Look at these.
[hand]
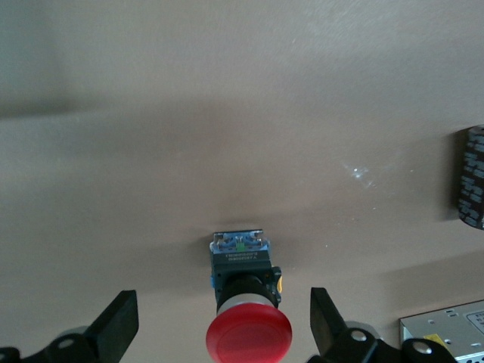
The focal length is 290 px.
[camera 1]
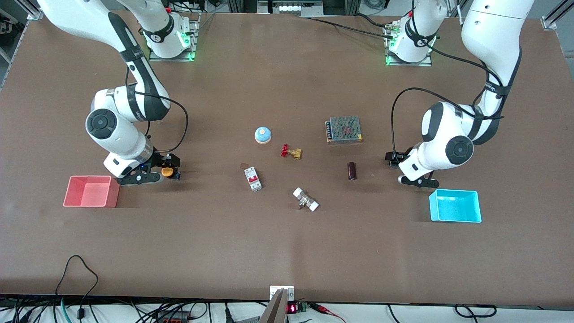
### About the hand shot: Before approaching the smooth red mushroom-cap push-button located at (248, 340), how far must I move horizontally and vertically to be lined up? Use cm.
1.2 right, 0.1 down

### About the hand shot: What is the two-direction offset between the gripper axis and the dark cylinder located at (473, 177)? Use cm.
15.2 right, 6.5 up

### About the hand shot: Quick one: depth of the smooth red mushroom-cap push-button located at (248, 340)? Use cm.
12.5

